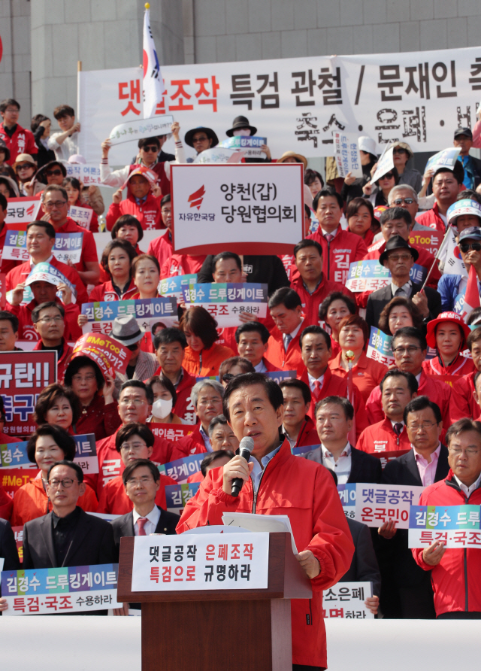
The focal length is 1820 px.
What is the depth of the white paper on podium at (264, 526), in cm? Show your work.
Endpoints: (221, 516), (296, 548)
True size ≈ 22.9 cm
Size in the image = sqrt((296 - 221)^2 + (548 - 516)^2) = 82 px
Depth = focal length * true size / size in the image = 1820 * 22.9 / 82 = 508.3 cm
